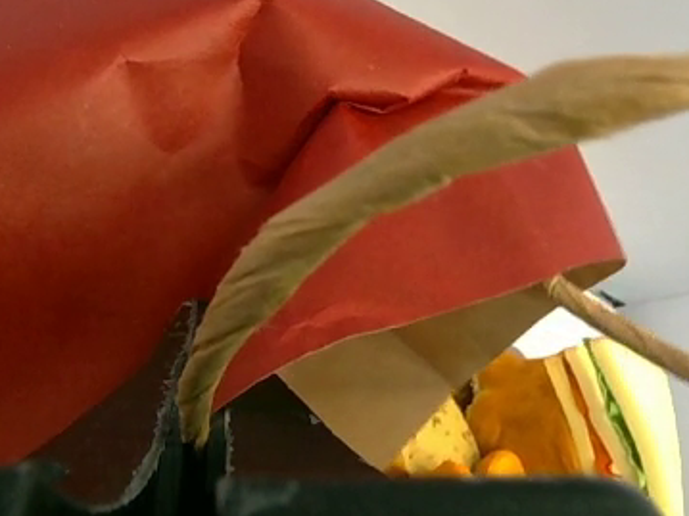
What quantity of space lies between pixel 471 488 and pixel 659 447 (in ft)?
1.753

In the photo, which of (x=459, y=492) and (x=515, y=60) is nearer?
(x=459, y=492)

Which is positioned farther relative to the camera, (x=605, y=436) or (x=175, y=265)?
(x=605, y=436)

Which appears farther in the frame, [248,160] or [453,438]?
[453,438]

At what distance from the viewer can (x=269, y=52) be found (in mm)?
150

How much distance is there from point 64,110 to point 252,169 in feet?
0.129

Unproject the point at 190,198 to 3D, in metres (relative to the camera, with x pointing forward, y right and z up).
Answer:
(0.149, -0.031, 0.012)

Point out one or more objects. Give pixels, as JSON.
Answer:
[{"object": "loop handle", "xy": [409, 181]}]

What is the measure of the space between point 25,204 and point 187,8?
53mm

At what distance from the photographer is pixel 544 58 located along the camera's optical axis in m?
0.539

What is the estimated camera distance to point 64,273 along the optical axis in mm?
137

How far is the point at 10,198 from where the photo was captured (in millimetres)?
135

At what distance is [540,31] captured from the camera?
51.5cm

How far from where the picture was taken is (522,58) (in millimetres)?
543

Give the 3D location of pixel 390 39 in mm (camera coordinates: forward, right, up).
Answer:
(151, 9, 45)

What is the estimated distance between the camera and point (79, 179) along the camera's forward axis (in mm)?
141

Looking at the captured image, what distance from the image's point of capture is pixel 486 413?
584mm

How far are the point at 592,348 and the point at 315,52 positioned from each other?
0.425 m
